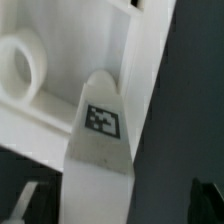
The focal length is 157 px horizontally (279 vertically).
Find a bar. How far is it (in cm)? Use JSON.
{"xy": [100, 130], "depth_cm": 8.7}
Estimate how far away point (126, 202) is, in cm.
7.3
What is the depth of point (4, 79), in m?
0.13
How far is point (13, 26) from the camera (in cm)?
13.7
